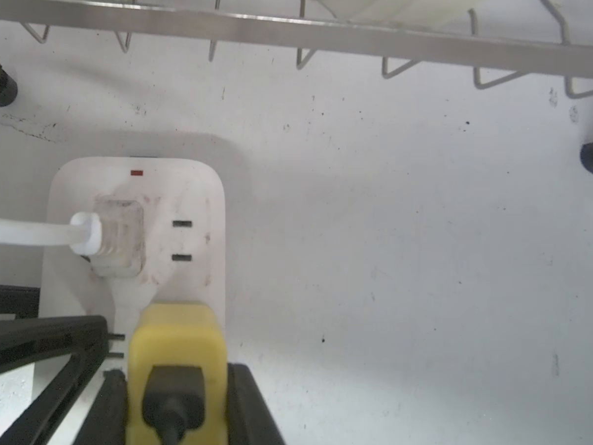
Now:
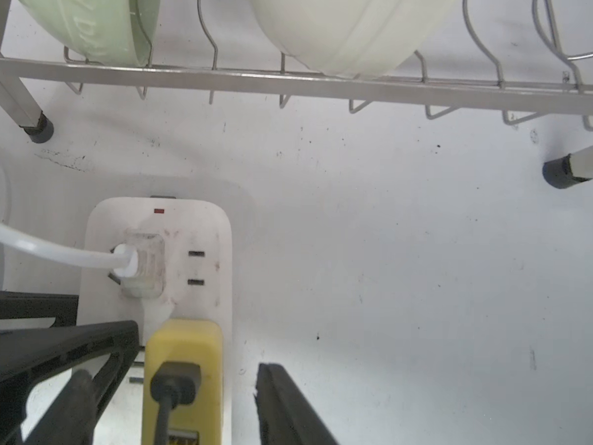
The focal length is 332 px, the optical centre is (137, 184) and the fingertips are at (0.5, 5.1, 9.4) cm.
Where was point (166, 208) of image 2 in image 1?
[145, 170]
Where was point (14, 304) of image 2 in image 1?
out of view
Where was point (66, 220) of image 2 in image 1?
[32, 200]
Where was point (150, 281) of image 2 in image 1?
[123, 258]
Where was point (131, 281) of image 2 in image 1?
[100, 260]
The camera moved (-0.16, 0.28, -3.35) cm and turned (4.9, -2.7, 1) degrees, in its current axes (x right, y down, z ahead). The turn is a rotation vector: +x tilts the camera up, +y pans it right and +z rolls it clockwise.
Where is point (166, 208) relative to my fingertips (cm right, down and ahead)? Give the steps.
In image 1: (145, 170)
Lens distortion: small, but non-square pixels can throw off triangulation
Estimated depth ≈ 18.5 cm
Right of the camera = (x - centre x) * depth / focal length = (166 - 137) * 18.5 / 332 = 1.6 cm
Down from the camera = (y - centre y) * depth / focal length = (208 - 184) * 18.5 / 332 = 1.3 cm
From the fingertips = (right, down, depth) - fingertips = (1.6, 1.3, 18.5) - (0.5, 5.1, 9.4) = (1.1, -3.8, 9.1) cm
Between the fingers? no
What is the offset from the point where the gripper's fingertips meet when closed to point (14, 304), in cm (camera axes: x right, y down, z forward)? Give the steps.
In image 1: out of view, so can't triangulate
Estimated depth ≈ 15.5 cm
Right of the camera ≈ -5.8 cm
Down from the camera ≈ 5.2 cm
From the fingertips = (right, down, depth) - fingertips = (-5.8, 5.2, 15.5) - (0.5, 5.1, 9.4) = (-6.3, 0.1, 6.1) cm
Between the fingers? no
